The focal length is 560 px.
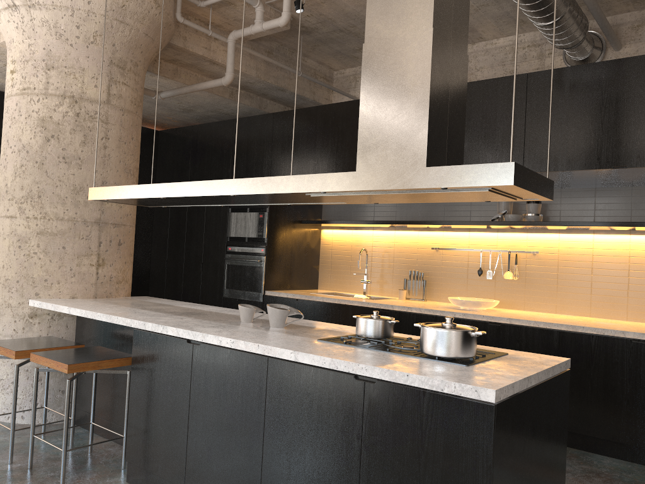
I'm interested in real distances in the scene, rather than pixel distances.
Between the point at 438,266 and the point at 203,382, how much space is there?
386 cm

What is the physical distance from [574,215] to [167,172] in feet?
16.9

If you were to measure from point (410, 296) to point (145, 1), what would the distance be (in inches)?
154

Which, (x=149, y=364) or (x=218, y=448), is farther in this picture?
(x=149, y=364)

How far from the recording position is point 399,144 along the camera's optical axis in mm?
2578

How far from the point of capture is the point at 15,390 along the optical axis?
3454 millimetres

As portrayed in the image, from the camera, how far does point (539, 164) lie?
4601mm

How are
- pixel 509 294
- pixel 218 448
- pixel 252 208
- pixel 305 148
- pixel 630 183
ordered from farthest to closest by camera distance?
1. pixel 252 208
2. pixel 305 148
3. pixel 509 294
4. pixel 630 183
5. pixel 218 448

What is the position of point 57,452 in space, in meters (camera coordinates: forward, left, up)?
(3.67, 1.74, -1.38)

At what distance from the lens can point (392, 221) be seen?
6143 mm

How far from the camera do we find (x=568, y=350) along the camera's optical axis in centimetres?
439

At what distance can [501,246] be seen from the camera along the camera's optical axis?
579 cm

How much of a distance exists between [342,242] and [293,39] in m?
2.47

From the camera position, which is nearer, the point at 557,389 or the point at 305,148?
the point at 557,389

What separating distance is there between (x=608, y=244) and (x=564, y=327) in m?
1.22

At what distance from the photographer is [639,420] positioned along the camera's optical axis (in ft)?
13.3

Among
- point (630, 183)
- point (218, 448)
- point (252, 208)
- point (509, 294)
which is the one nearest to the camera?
point (218, 448)

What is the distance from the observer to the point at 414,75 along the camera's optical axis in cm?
255

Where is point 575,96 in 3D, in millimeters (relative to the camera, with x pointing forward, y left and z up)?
(4456, -2018, 1158)

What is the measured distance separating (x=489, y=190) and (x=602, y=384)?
2.69 metres

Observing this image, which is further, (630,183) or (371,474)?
(630,183)

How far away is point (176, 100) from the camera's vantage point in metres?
6.73

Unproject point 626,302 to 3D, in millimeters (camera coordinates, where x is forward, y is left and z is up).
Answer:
(5055, -2751, -544)
